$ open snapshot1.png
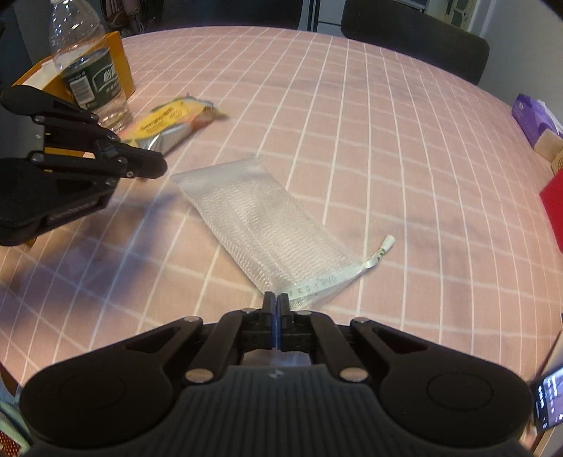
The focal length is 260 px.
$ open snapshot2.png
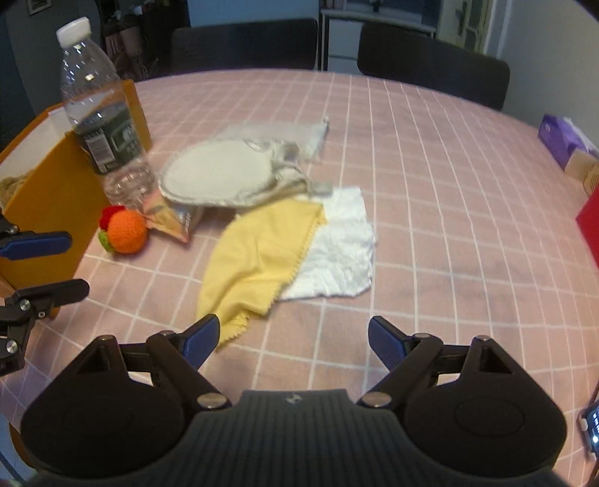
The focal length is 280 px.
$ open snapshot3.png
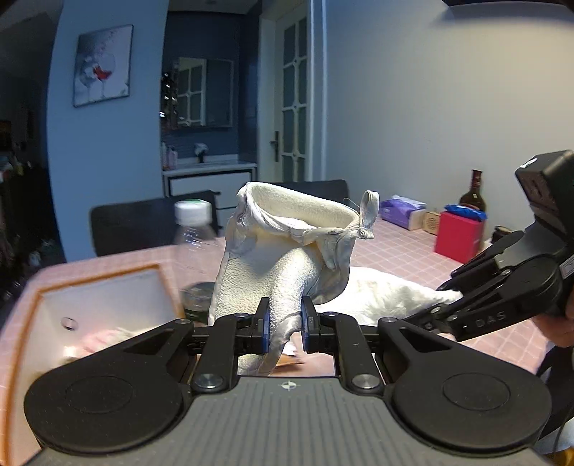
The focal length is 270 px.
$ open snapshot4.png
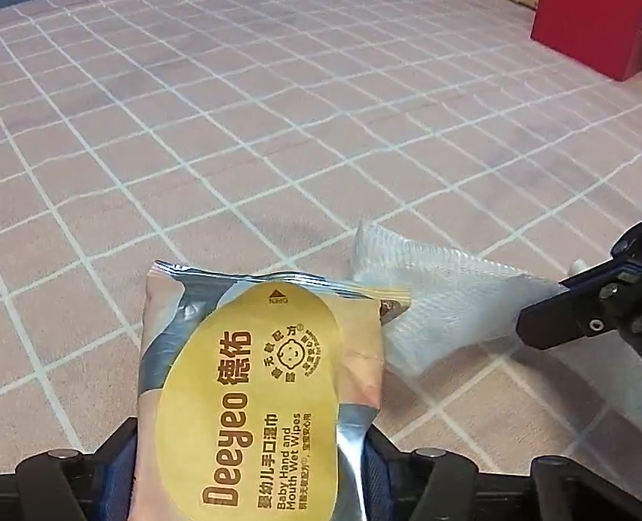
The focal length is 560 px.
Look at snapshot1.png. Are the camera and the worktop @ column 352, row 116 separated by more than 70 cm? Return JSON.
{"value": false}
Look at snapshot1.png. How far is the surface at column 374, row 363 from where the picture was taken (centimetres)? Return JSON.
{"value_cm": 6.8}
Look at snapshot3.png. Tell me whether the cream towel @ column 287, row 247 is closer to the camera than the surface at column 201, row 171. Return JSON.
{"value": true}
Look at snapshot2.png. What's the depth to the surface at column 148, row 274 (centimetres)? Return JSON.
{"value_cm": 23.8}
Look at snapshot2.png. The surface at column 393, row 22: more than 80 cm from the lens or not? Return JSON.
{"value": true}
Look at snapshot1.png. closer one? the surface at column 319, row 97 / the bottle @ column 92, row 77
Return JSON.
{"value": "bottle @ column 92, row 77"}
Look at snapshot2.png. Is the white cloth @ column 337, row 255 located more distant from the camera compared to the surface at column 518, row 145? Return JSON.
{"value": false}
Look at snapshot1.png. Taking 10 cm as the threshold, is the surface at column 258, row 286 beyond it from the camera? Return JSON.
{"value": true}
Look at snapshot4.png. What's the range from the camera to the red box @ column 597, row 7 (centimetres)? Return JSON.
{"value_cm": 49.9}
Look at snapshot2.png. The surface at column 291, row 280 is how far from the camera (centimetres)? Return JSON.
{"value_cm": 22.5}
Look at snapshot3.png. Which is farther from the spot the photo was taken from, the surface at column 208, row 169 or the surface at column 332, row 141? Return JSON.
{"value": "surface at column 208, row 169"}
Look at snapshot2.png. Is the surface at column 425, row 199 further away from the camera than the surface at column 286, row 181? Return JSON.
{"value": true}
